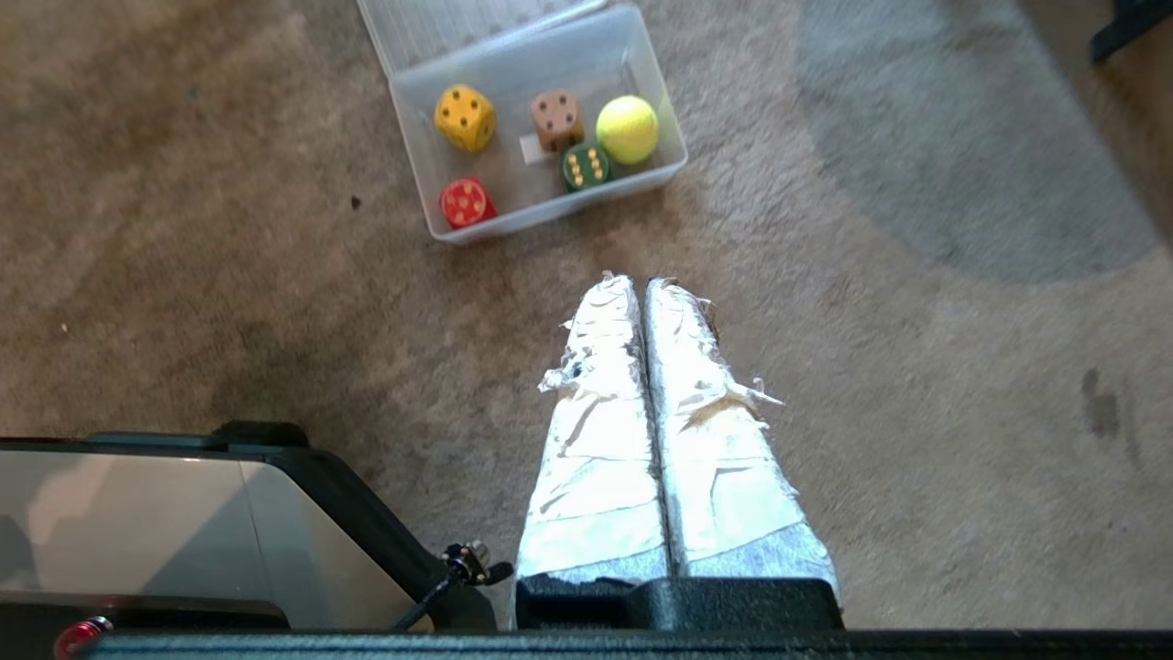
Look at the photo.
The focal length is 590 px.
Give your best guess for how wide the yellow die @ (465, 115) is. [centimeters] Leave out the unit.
6.5
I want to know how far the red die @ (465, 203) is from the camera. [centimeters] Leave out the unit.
60.7
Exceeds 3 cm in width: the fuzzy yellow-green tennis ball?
Yes.
